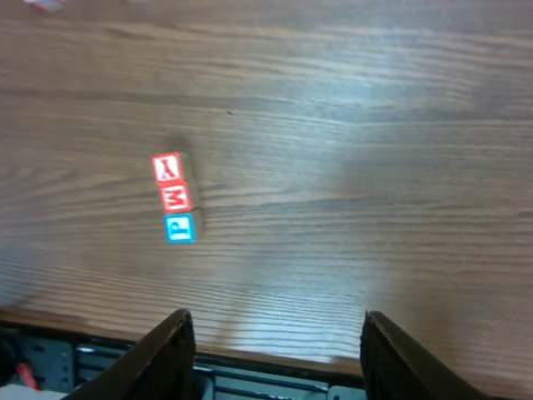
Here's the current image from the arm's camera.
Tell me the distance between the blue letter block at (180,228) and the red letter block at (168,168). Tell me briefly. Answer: They're about 64 mm apart.
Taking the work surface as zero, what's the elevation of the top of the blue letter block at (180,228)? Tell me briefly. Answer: Its top is 30 mm up.
